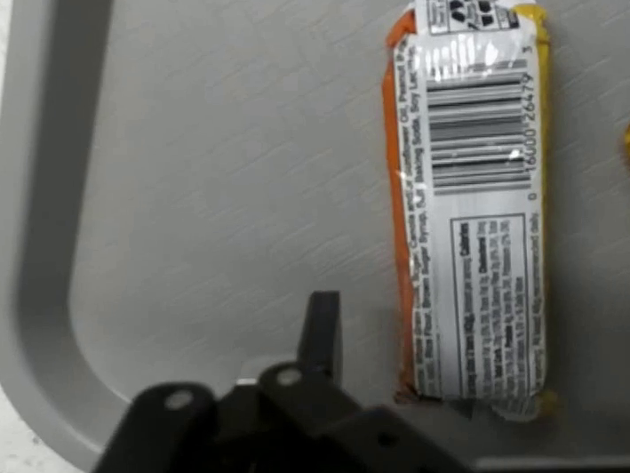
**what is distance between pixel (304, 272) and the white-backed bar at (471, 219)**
6.1 centimeters

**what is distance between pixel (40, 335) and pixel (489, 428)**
14.5 centimeters

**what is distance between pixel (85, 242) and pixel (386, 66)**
10.8 centimeters

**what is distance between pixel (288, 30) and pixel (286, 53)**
0.6 centimeters

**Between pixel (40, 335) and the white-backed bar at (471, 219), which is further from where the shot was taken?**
Pixel (40, 335)

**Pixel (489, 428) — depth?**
20.3 centimeters

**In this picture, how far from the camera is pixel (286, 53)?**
18.8 centimeters

